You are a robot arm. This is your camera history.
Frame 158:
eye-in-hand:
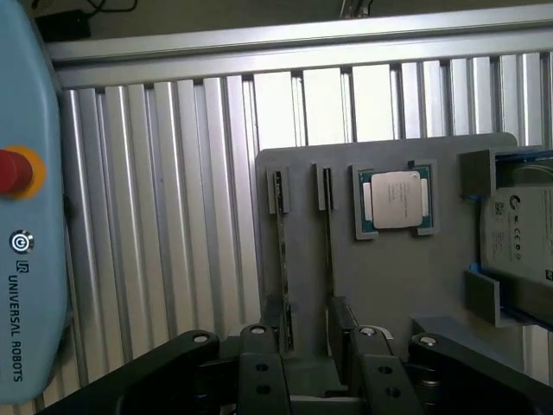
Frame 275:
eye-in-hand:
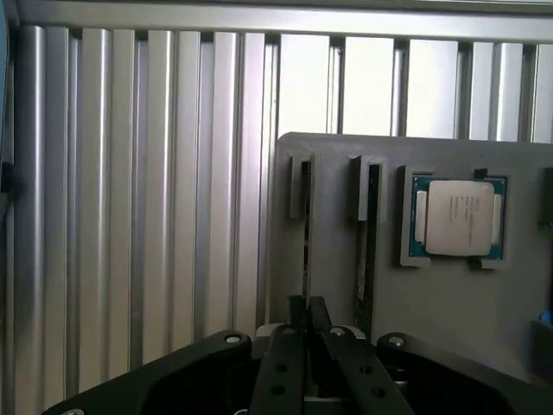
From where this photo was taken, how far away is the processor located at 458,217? Approximately 188 mm.
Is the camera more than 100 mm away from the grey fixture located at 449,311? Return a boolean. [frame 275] True
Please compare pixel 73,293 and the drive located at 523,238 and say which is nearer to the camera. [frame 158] Pretty sure it's the drive located at 523,238.
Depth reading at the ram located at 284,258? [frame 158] That's 268 mm.
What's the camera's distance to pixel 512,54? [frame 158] I'd estimate 273 mm.
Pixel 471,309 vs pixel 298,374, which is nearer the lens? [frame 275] Pixel 298,374 is closest.
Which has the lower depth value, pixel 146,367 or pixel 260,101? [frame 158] Pixel 146,367 is nearer.
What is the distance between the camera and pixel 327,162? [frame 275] Maybe 201 mm.
